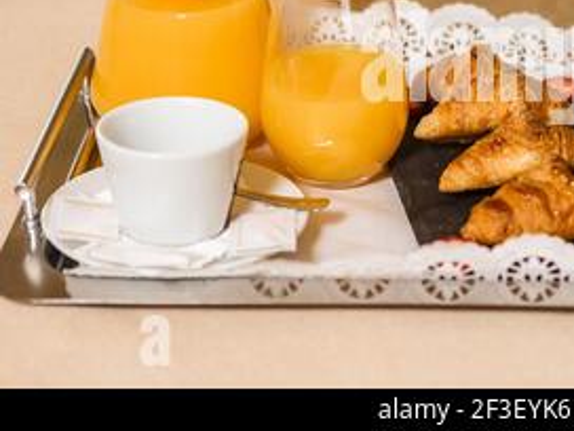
The z-distance from the camera to the croissant located at x=547, y=208 is 1.2 metres.
The range from the camera to the glass of orange juice located at x=334, y=72 is 1.3 metres.
Of the white saucer located at x=100, y=186 and the spot at x=452, y=30, the one sitting further away is the spot at x=452, y=30.
The folded cloth located at x=203, y=254 appears at a camera distance of 1.2 metres.
